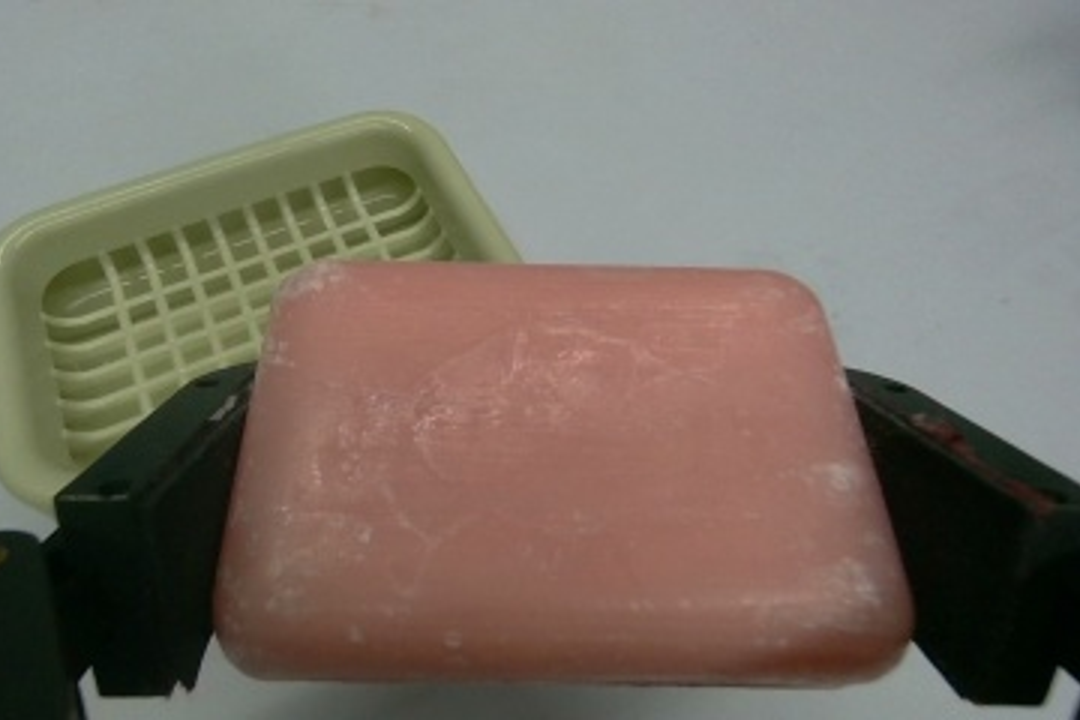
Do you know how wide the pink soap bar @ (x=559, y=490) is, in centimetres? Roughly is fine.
4 cm
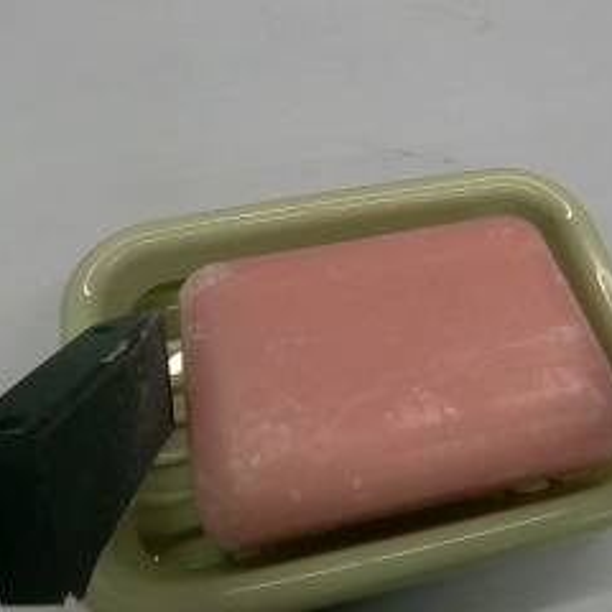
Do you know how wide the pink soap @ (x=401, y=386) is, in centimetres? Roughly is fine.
5 cm
